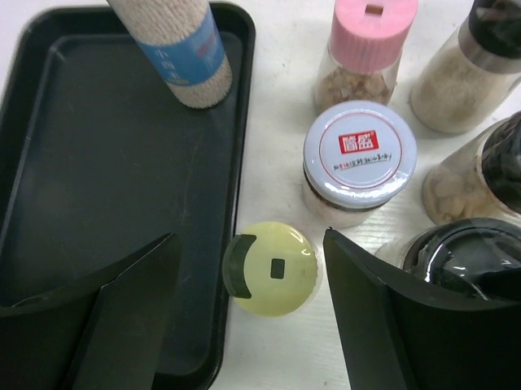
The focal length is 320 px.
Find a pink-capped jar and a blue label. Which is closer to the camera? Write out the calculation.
Pink-capped jar: pixel (369, 28), depth ≈ 17.9 cm
Blue label: pixel (185, 62), depth ≈ 23.4 cm
Comparison: 17.9 < 23.4
Closer to the camera: pink-capped jar
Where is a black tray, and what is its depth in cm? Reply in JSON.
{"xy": [111, 166], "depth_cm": 29.8}
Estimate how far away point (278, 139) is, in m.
0.284
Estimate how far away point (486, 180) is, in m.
0.171
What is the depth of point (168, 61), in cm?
23.0
